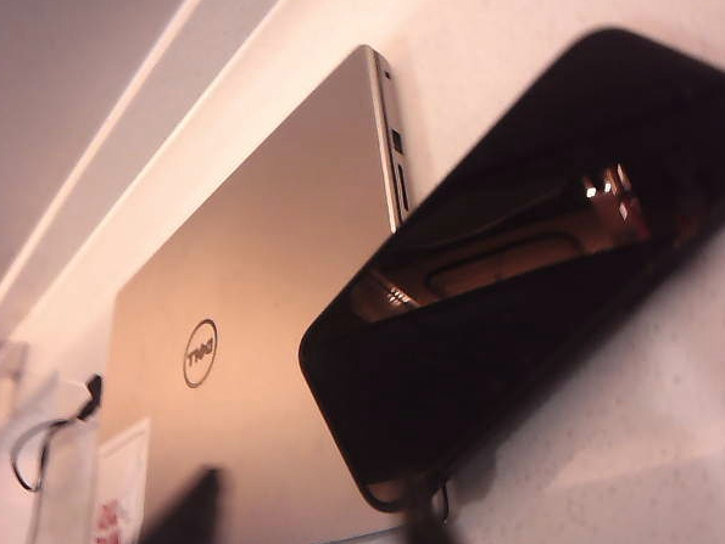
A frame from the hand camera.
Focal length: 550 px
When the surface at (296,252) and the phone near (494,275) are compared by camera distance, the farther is the surface at (296,252).
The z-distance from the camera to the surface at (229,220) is 34.6 centimeters.
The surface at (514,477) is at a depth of 17.8 centimeters.
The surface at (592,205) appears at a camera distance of 17.0 centimeters.
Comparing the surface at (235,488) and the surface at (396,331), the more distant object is the surface at (235,488).
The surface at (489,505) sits 18.2 centimeters from the camera.
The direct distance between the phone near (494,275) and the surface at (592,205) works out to 3.7 centimeters.
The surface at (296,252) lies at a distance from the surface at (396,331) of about 9.6 centimeters.
